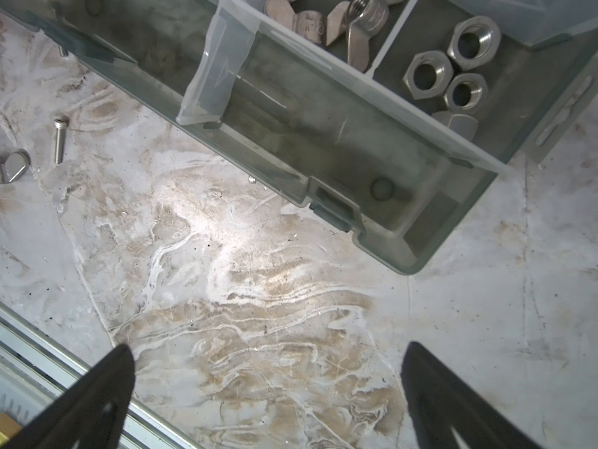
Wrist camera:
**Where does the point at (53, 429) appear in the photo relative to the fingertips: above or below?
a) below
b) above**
a)

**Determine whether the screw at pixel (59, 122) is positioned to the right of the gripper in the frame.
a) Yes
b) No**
b)

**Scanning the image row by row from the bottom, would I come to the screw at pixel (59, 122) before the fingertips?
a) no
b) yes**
a)

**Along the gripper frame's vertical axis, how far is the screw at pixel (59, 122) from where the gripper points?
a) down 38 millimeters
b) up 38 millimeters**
b)

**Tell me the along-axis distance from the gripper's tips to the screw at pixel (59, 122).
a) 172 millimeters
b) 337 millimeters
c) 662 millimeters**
a)

